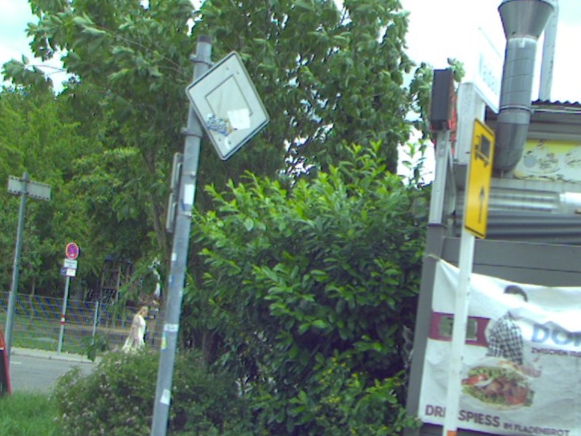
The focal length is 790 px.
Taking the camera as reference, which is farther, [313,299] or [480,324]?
[313,299]

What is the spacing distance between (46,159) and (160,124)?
29.0 metres

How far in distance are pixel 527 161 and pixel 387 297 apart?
2202 mm

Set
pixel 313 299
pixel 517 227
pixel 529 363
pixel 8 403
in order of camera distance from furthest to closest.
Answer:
pixel 8 403, pixel 517 227, pixel 313 299, pixel 529 363

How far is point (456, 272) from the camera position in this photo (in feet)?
16.3

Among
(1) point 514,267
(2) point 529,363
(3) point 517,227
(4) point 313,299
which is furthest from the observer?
(3) point 517,227

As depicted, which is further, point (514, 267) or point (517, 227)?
point (517, 227)

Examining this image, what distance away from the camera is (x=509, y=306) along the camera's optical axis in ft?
15.4

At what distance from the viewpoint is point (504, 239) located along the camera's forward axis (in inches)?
233

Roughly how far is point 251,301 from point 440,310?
68.1 inches

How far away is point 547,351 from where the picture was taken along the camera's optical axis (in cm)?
449

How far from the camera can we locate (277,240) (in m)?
5.98

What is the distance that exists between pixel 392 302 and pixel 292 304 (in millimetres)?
689

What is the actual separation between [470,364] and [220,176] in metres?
5.43

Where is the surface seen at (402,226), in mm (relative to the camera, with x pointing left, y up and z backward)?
(-799, -72, -5768)

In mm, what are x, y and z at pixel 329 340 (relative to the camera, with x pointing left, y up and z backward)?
(-287, -884, -5853)

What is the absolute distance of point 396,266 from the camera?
558 cm

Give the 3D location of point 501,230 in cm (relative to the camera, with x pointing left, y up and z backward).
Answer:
(-154, -10, -593)

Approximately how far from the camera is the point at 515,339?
462 cm

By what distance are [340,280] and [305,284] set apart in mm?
245

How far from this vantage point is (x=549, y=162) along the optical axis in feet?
22.8

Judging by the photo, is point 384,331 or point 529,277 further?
point 384,331

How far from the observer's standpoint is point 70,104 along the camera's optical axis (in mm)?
7840
